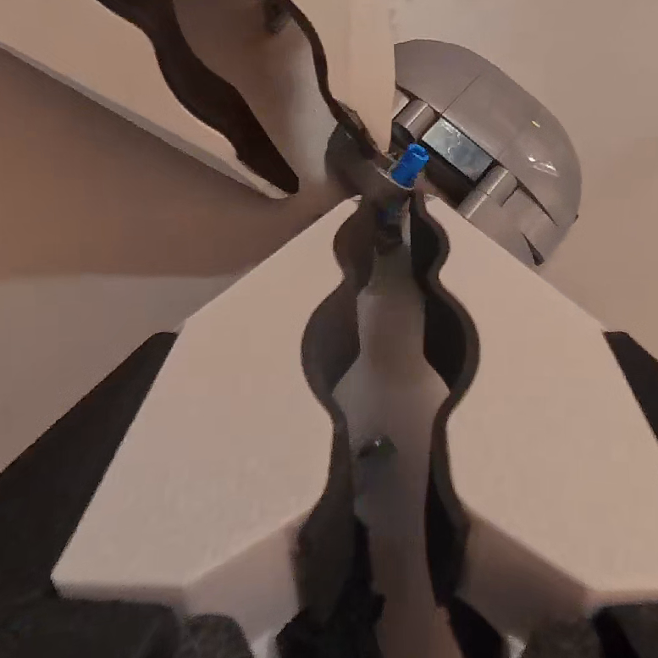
depth reading for the blue pin @ (407, 162) ... 0.142 metres
foreground pick, the small dark grey connector @ (354, 157) vs the surface at (279, 559) ... the surface at (279, 559)
lens-to-surface at (193, 464) distance ... 0.078 metres
estimated depth of the surface at (352, 9) ... 0.110 metres
d(the small dark grey connector @ (354, 157), the blue pin @ (407, 162)) ... 0.014 metres
